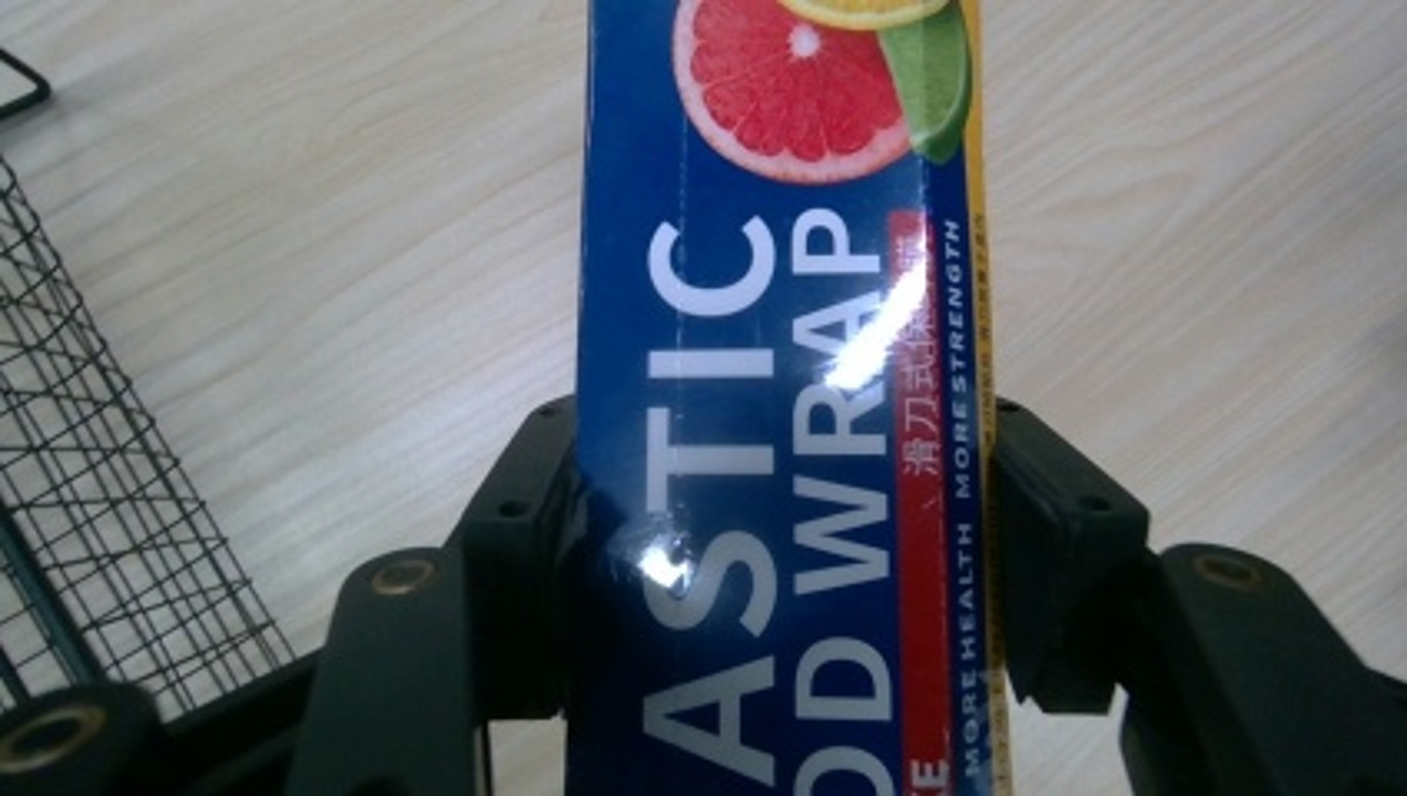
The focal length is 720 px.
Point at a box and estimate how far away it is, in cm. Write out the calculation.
Pixel: (781, 416)
Opposite edges: (579, 398), (993, 398)
Size in pixels = 993 - 579 = 414 px
Real size ≈ 4.9 cm
Depth = focal length · real size / size in pixels = 720 · 4.9 / 414 = 8.5 cm
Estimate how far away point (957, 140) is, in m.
0.088
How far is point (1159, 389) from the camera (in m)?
0.281
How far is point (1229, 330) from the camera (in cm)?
28.7
